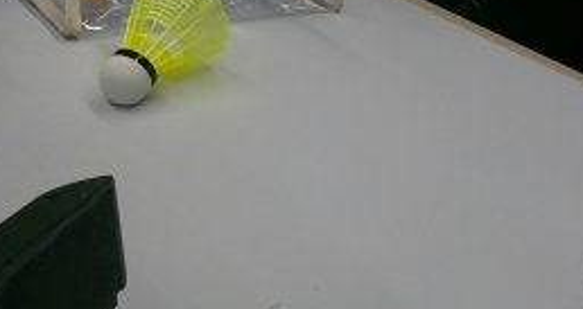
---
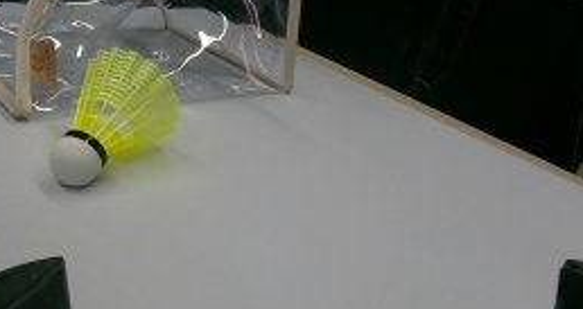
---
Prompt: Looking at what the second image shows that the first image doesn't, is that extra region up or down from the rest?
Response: Up.

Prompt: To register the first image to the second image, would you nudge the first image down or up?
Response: Down.

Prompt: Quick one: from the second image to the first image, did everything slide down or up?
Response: Up.

